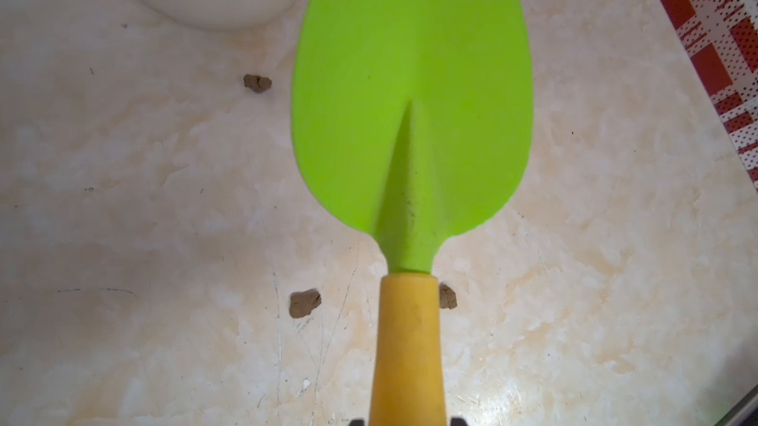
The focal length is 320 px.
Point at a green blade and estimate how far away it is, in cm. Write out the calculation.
Position in the image: (411, 104)
Endpoints: (292, 125), (531, 125)
Apparent size = 531 - 292 = 239 px
Physical size ≈ 7.0 cm
Distance from the camera = focal length × physical size / apparent size = 320 × 7.0 / 239 = 9.4 cm
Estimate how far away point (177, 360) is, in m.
0.24
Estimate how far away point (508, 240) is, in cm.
32.7
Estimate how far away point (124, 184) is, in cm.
25.3
